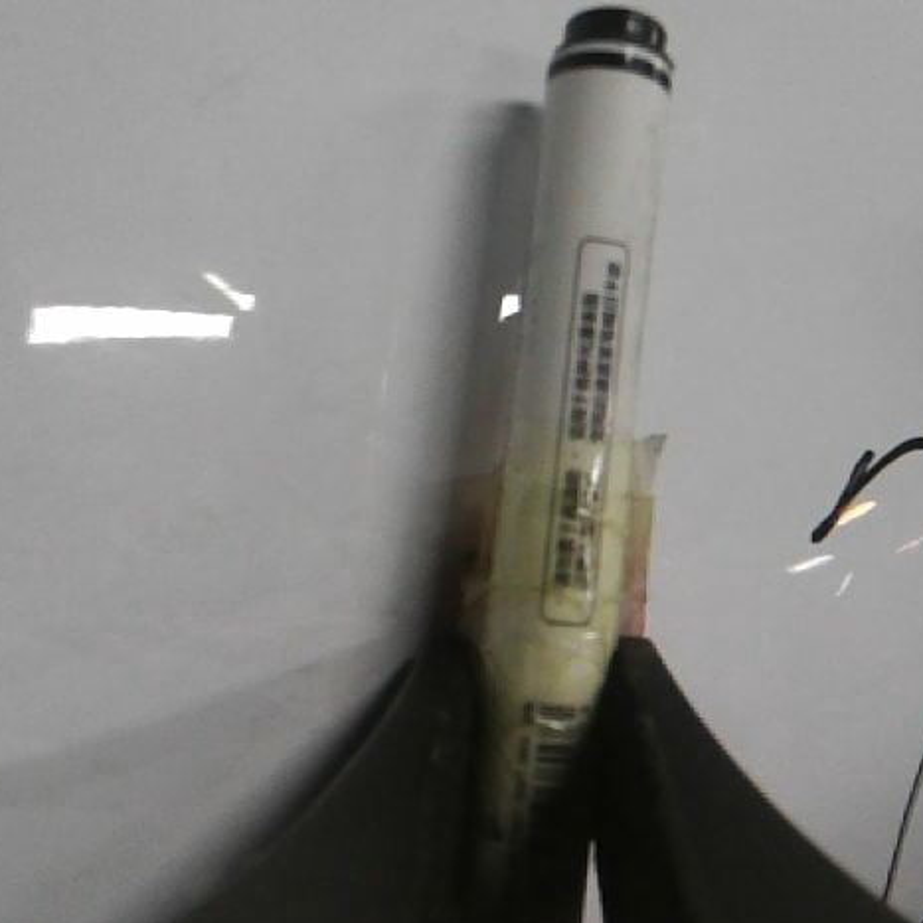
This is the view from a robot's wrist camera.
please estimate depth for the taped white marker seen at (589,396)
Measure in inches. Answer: 4
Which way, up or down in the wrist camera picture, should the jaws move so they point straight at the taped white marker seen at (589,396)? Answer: up
